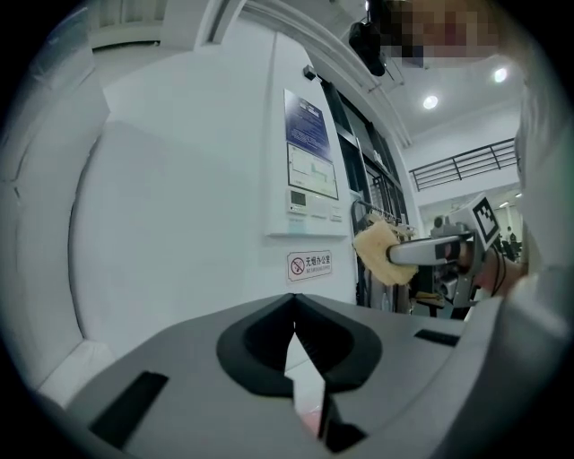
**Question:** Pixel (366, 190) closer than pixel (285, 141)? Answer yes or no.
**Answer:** no

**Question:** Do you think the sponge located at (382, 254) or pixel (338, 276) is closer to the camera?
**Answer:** sponge located at (382, 254)

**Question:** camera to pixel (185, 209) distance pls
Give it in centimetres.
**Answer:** 31.3

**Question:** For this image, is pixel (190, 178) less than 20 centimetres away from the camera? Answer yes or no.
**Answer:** no

